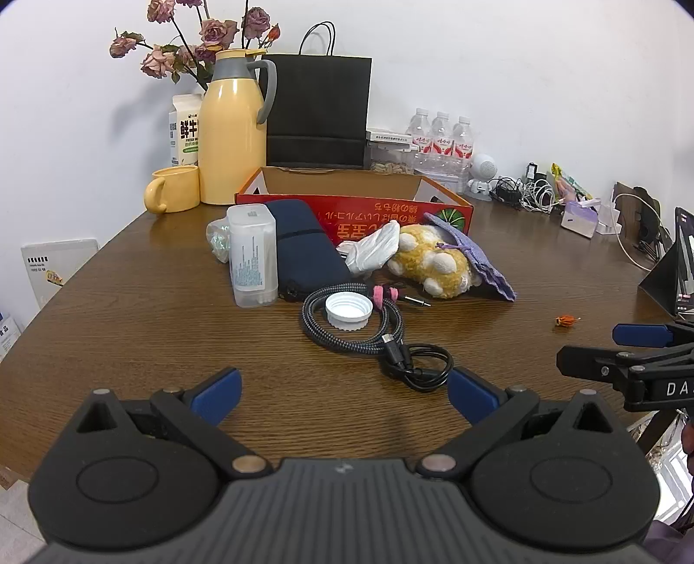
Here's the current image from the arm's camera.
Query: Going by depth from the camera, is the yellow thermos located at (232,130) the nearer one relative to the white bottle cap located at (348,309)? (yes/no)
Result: no
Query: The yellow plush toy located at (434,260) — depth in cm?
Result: It's about 32 centimetres away.
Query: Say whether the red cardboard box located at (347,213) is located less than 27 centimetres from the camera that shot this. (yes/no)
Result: no
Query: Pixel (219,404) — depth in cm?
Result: Roughly 12 centimetres from the viewpoint.
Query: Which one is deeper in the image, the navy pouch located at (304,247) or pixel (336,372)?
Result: The navy pouch located at (304,247) lies farther out.
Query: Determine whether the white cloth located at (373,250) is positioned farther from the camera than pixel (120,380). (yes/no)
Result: yes
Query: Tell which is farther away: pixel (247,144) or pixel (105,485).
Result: Farther: pixel (247,144)
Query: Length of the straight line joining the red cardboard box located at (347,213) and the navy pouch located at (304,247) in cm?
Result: Around 11 centimetres, point to point.
